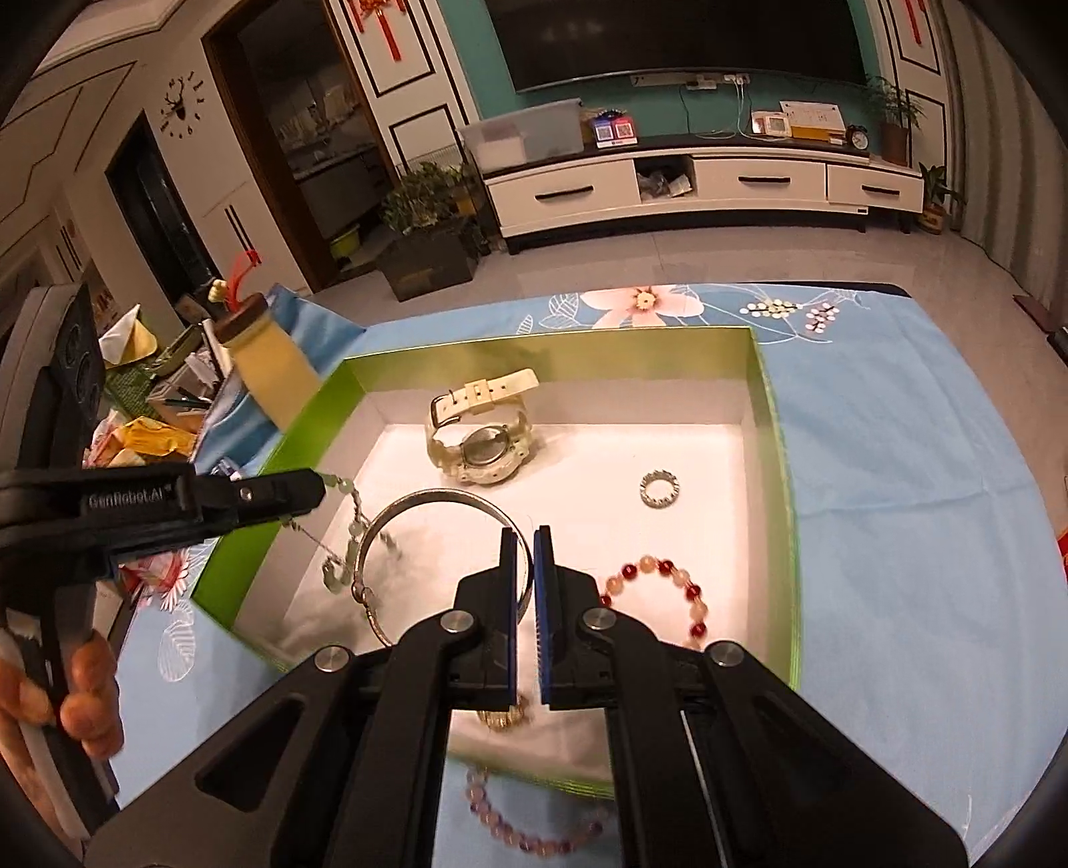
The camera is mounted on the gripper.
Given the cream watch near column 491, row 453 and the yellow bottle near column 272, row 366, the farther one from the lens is the yellow bottle.
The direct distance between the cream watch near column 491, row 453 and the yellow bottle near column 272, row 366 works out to 24.4 cm.
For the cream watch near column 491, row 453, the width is 6.3 cm.
